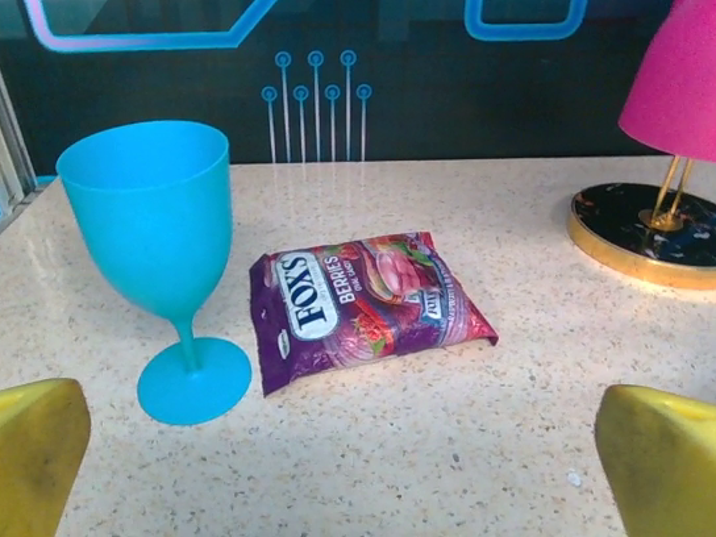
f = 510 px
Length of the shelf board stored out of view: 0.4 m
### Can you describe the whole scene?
A blue plastic goblet and a purple bag of Fox's candy sit on a pale speckled countertop. Part of a lamp with a pink shade and a round black and gold base is at the right, and behind the counter is a dark panel with glowing blue lines. Two yellow gripper fingers show at the lower left and right edges.

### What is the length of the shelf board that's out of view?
The shelf board is 0.4 m long.

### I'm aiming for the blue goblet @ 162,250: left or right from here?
left

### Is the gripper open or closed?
The gripper is open, with its two fingers wide apart.

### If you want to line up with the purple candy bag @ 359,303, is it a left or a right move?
right

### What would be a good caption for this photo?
A blue goblet and a bag of candy on a speckled counter near a pink lamp.

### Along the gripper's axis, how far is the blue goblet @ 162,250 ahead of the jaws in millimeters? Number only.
143

